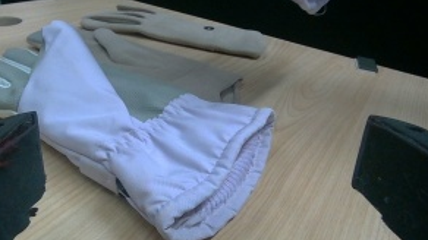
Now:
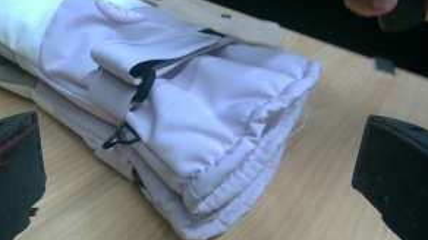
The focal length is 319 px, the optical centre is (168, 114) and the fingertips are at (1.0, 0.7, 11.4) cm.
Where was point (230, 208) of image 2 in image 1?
[216, 213]
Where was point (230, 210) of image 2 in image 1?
[217, 214]
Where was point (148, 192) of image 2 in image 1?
[135, 203]
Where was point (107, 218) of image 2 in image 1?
[100, 229]
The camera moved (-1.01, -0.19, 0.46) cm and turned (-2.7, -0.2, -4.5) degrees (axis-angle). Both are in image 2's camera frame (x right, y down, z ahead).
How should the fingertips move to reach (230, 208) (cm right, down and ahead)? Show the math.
Match in image 1: (216, 213)
Lens distortion: small
Without the rotation = (216, 213) rotated by (2.7, 0.2, 4.5) degrees = (209, 200)
Disparity in x = 209 − 230 = -21 px
Pixels from centre = 209 − 168 = 41 px
Depth = (focal length × move right − pixels from centre × move ahead) / disparity = (319 × (-1.01) − 41 × 0.46) / (-21) = (-322.19 − 18.86) / (-21) = -341.05 / (-21) = 16.2 cm
Right of the camera = (x − centre x) × depth / focal length = (230 − 168) × 16.2 / 319 = 3.1 cm
Down from the camera = (y − centre y) × depth / focal length = (208 − 114) × 16.2 / 319 = 4.8 cm
From the fingertips = (right, down, depth) − fingertips = (3.1, 4.8, 16.2) − (1.0, 0.7, 11.4) = (2.1, 4.1, 4.8) cm
If I closed now, would that point be between the fingertips? no
